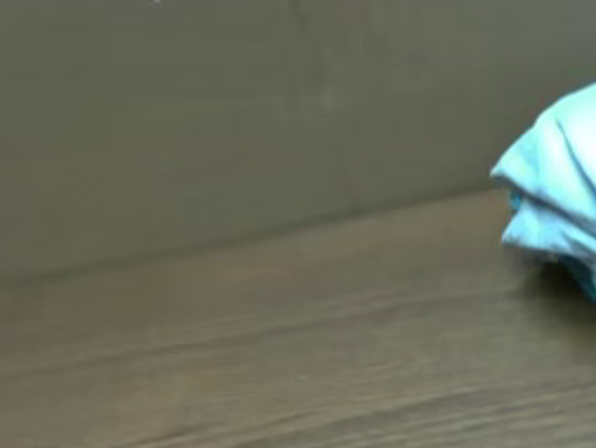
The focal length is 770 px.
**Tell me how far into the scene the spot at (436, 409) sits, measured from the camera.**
39.4 centimetres

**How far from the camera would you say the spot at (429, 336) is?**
45.7 centimetres

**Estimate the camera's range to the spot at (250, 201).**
65.7 centimetres

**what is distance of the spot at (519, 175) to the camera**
43.7 centimetres

